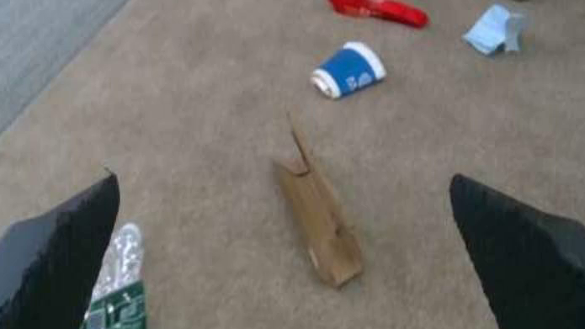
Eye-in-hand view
width (the blue-white paper cup at x=354, y=66):
8.0 cm
depth reading for the blue-white paper cup at x=354, y=66:
76.8 cm
the blue-white paper cup at x=354, y=66 longest dimension:
12.3 cm
